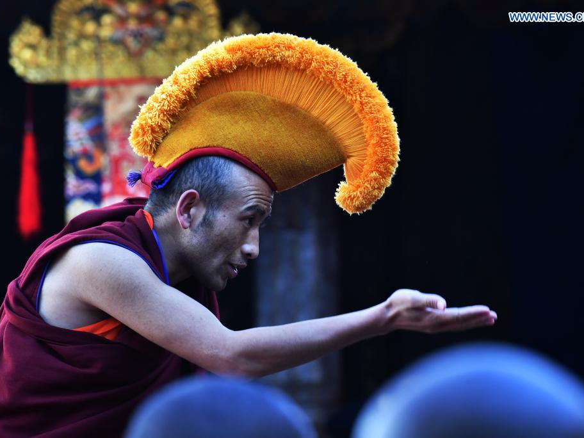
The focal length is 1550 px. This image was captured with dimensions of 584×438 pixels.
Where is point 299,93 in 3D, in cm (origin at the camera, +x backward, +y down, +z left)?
(-399, -32, -2)

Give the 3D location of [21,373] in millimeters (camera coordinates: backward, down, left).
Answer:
(-3599, 359, 629)

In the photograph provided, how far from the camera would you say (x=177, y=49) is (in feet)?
28.3

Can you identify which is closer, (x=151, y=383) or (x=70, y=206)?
(x=151, y=383)

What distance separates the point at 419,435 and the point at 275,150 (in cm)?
279

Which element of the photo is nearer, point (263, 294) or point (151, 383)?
point (151, 383)

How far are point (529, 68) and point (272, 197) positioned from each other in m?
4.64

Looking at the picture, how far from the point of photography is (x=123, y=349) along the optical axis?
3.68m

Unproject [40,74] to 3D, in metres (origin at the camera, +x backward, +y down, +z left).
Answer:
(-8.62, -0.80, 1.40)

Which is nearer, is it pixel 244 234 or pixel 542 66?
pixel 244 234

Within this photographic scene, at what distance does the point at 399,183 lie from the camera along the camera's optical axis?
9.18 m

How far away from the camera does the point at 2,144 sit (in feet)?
31.9

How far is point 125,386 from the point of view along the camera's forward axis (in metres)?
3.68

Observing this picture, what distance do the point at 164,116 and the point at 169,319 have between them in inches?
31.4

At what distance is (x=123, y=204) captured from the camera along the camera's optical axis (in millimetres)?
4278

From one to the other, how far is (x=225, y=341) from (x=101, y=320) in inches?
21.5

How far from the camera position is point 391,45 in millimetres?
8707

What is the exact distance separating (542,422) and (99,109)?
7.67 meters

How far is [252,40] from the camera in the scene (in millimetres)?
3945

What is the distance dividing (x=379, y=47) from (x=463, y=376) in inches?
299

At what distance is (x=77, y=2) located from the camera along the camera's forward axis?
28.4 feet
